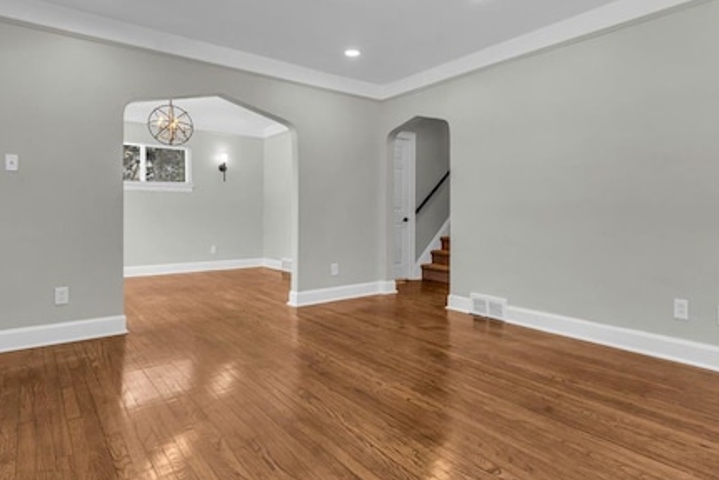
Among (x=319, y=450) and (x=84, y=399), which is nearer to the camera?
(x=319, y=450)

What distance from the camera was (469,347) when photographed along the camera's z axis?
332 cm

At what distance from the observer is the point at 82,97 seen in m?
3.65

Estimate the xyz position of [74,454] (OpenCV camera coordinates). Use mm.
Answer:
(-1216, 916, 2023)

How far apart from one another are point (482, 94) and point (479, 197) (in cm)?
103

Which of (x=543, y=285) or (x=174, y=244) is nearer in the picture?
(x=543, y=285)

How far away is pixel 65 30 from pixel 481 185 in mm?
3769

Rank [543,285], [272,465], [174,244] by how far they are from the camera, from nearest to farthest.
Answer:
[272,465]
[543,285]
[174,244]

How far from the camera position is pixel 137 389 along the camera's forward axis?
2.71m

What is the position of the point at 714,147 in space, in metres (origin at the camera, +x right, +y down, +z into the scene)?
(2.35, -0.61, 2.64)

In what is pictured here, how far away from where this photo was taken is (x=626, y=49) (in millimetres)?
3045

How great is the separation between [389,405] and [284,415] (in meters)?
0.55

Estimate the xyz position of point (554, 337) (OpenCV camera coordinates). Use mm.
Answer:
(1635, 802, 3513)

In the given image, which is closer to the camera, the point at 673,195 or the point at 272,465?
the point at 272,465

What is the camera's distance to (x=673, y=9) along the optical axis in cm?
275

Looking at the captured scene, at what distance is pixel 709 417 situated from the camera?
2120 millimetres

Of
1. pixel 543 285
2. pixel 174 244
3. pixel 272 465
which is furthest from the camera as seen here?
pixel 174 244

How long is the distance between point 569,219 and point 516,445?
217 centimetres

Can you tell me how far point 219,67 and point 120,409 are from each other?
3129 millimetres

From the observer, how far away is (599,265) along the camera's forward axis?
10.8 feet

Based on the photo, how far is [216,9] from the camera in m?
3.37

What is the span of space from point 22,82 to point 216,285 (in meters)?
3.47

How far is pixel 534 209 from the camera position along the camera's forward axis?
148 inches
